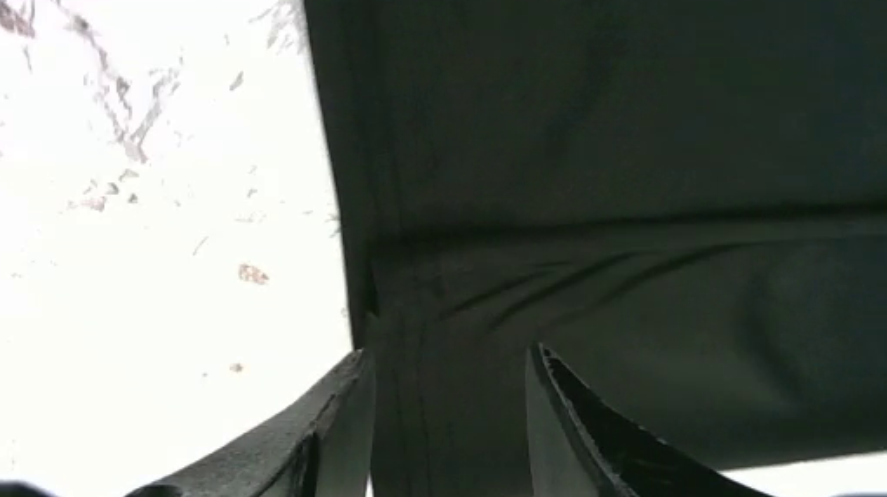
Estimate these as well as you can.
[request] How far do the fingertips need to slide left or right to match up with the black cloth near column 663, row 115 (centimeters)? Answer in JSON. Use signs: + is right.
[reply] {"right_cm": 6.0}
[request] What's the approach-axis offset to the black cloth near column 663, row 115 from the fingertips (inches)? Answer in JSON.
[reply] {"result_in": 3.0}
